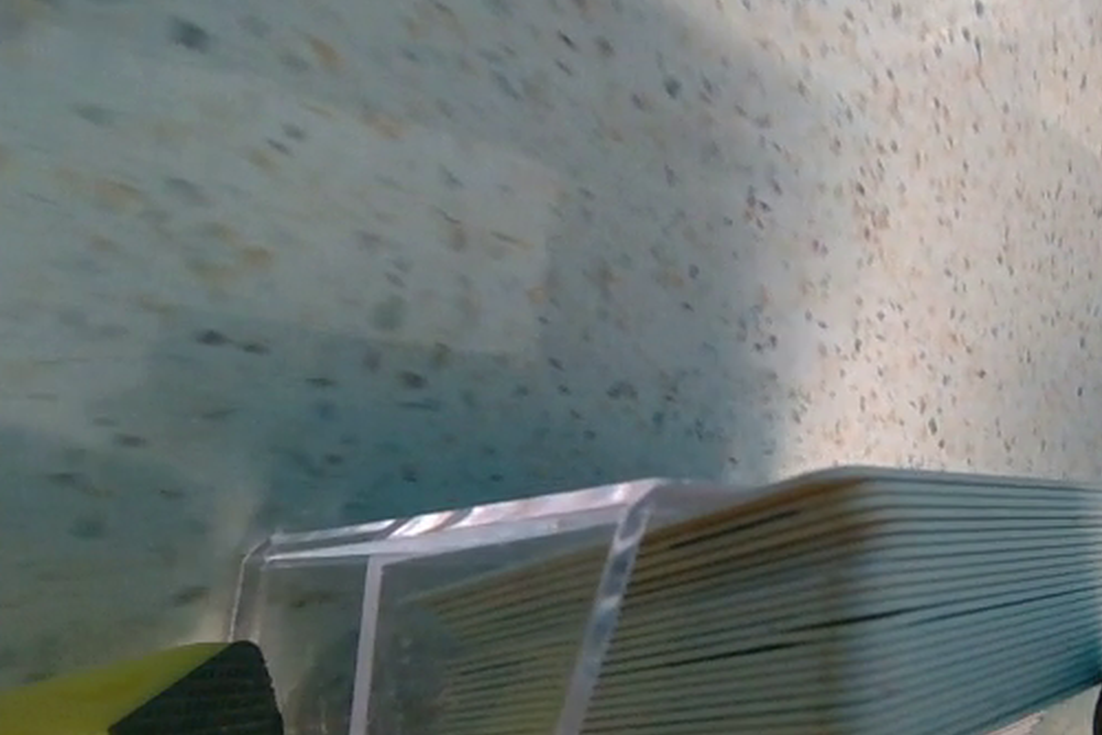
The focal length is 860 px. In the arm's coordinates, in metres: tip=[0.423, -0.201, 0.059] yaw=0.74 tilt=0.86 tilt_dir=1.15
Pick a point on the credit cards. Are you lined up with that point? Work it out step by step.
Credit cards: at (916, 597)
Going straight down, the gripper lands at: (444, 572)
Gap right in the picture ~ 0.000 m
Gap up in the picture ~ 0.019 m, ignoring height (the point only appears below the landing spot because of the viewpoint)
Picture right, in the arm's axes = (cos(yaw), sin(yaw)) = (cos(0.74), sin(0.74)) = (0.738, 0.674)
Picture up, in the arm's axes = (-sin(yaw), cos(yaw)) = (-0.674, 0.738)
Move = gap right * picture right + gap up * picture up = 0.000 * (0.738, 0.674) + 0.019 * (-0.674, 0.738) = (-0.013, 0.014) m
Goal = tip + move = (0.423, -0.201) + (-0.013, 0.014) = (0.410, -0.187) m
Distance to move = sqrt((-0.013)**2 + 0.014**2) = 0.019 m
Lined up (within 0.02 m)? 0.019 < 0.02, so yes
